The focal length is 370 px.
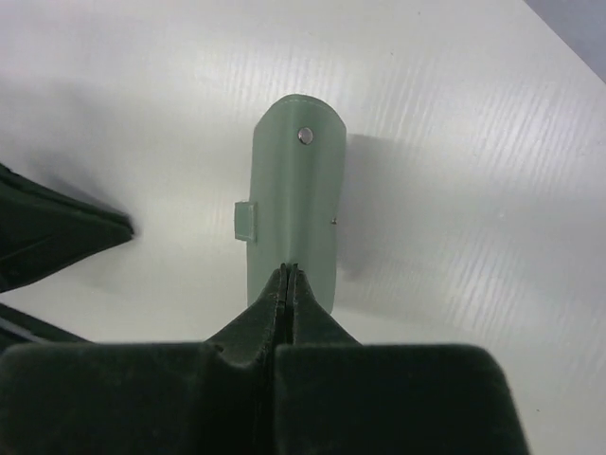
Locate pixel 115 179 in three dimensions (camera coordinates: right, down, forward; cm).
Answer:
(-14.4, -3.8, 27.9)

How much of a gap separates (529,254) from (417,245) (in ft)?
0.208

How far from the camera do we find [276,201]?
0.496ft

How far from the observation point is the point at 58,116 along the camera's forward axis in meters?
0.283

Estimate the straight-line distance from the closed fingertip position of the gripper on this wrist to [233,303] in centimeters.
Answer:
13.6

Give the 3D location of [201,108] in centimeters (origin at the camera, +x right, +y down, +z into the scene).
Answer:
(-7.1, -8.2, 25.1)

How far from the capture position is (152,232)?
27.9 centimetres

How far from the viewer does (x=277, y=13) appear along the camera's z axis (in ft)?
0.742

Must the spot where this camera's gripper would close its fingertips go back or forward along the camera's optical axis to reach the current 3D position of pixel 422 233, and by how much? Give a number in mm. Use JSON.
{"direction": "forward", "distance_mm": 78}

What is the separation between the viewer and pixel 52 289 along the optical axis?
318 mm

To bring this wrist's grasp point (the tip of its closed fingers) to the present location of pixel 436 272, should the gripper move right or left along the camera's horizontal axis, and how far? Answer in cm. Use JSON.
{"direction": "right", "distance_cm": 8.7}

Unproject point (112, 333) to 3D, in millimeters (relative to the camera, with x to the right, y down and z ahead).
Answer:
(-162, 87, 309)

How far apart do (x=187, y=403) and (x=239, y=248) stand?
233 millimetres

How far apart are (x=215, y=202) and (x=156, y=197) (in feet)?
0.158

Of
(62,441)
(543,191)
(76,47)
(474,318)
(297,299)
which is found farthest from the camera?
(76,47)

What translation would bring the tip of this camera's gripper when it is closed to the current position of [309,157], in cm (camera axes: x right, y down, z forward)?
(0.7, -4.8, 0.0)

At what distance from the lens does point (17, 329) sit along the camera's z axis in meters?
0.341

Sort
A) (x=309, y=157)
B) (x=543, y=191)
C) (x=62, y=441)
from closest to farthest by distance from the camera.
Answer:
1. (x=62, y=441)
2. (x=309, y=157)
3. (x=543, y=191)

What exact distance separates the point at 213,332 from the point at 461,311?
6.97 inches

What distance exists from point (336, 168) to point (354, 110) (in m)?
0.075

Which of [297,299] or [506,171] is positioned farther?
[506,171]

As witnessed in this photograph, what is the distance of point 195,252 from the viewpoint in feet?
0.894

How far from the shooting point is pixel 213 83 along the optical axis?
0.804 ft

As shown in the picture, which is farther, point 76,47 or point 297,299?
point 76,47

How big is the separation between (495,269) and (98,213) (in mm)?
267

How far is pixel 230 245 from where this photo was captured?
0.264m

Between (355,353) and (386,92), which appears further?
(386,92)
